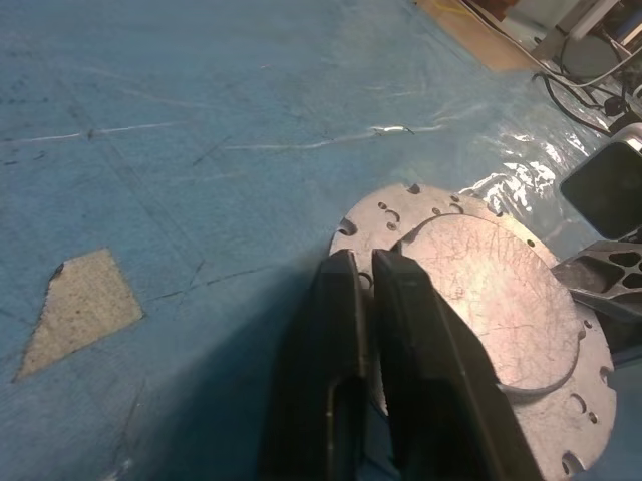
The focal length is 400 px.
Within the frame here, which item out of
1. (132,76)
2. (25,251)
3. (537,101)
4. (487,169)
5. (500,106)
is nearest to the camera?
(25,251)

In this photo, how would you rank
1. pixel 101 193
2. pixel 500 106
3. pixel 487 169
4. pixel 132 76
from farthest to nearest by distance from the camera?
pixel 500 106, pixel 487 169, pixel 132 76, pixel 101 193

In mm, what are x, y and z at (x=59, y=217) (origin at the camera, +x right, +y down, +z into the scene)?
(-74, -7, 110)

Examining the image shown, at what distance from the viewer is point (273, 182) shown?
0.17 meters

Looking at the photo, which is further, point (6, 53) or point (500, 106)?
point (500, 106)

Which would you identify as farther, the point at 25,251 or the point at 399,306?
the point at 25,251

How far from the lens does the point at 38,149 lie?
0.396 feet

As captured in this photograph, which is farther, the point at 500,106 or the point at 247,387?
the point at 500,106

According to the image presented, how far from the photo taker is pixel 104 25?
175 mm

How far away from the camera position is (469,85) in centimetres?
43.4

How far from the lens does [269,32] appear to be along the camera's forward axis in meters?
0.26

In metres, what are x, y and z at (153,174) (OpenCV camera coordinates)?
(-0.058, -0.024, 0.136)

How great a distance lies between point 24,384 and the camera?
8.4cm

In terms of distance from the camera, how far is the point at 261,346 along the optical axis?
0.383 ft

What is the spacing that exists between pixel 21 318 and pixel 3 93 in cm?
8.3

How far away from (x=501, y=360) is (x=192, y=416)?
0.08m

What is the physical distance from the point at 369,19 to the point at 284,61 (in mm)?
209

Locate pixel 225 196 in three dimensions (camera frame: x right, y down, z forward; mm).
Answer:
(-36, -17, 147)

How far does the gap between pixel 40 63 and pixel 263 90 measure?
98mm

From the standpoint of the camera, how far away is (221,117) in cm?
17.6

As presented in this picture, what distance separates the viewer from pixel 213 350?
10.9 centimetres

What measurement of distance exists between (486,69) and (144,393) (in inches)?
22.82

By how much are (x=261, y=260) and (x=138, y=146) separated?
0.06 metres
